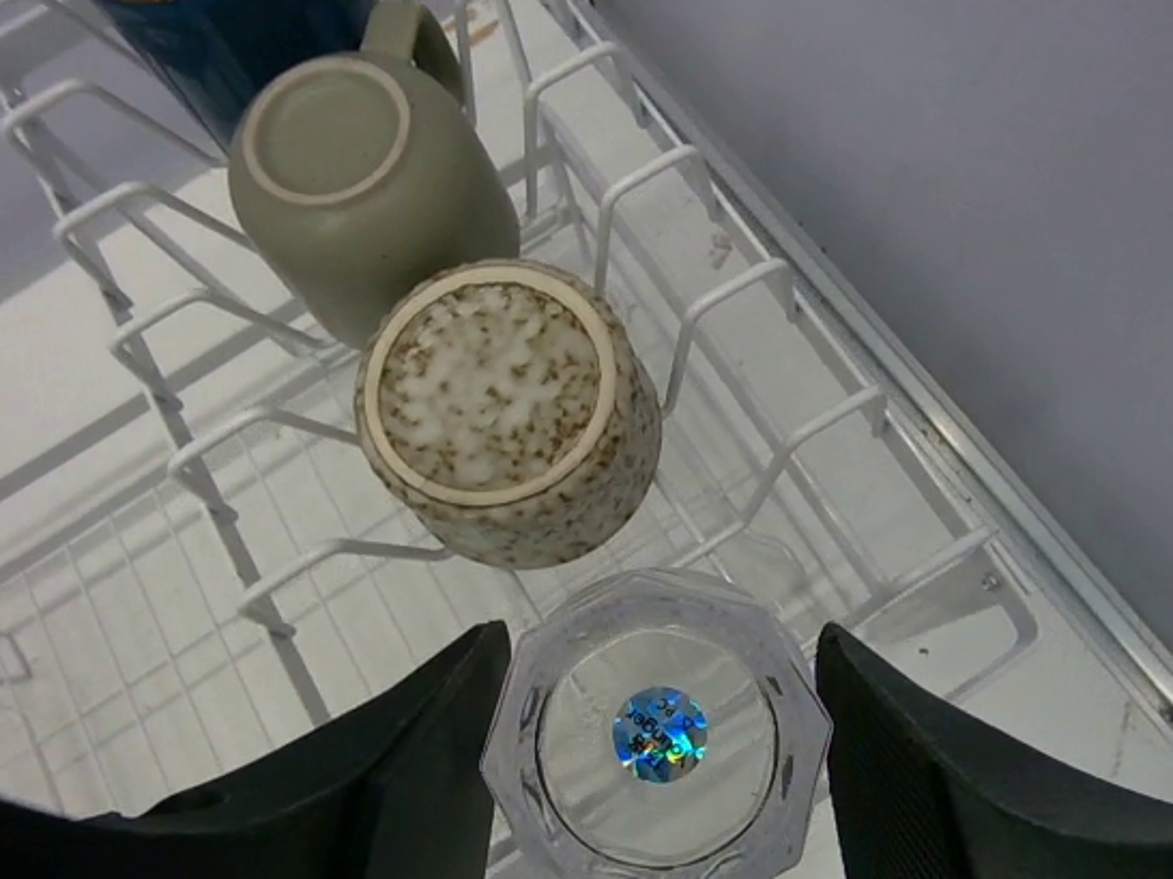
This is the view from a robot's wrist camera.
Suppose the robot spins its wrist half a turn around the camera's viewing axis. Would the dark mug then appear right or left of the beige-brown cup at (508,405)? right
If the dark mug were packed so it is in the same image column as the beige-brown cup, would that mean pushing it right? yes
